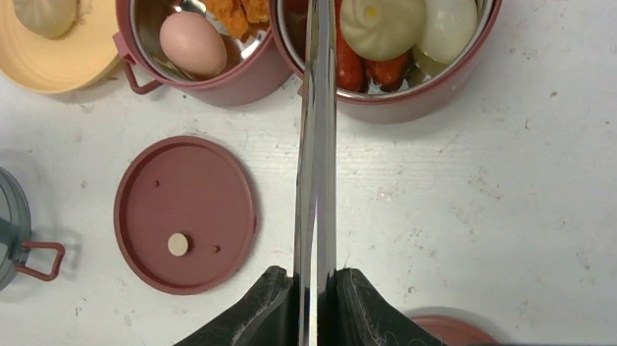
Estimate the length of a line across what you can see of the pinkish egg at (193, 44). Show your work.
Actual size: about 4.5 cm
Endpoints: (174, 64), (212, 26)
Size in pixels = sqrt((212 - 174)^2 + (64 - 26)^2) = 54 px
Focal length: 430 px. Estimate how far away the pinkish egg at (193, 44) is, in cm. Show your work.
Depth = focal length * actual size / size in pixels = 430 * 4.5 / 54 = 35.8 cm
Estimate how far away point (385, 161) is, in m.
0.352
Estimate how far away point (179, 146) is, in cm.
39.8
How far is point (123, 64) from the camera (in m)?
0.413
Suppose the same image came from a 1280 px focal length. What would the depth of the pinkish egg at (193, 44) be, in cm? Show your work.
Depth = focal length * actual size / size in pixels = 1280 * 4.5 / 54 = 106.7 cm
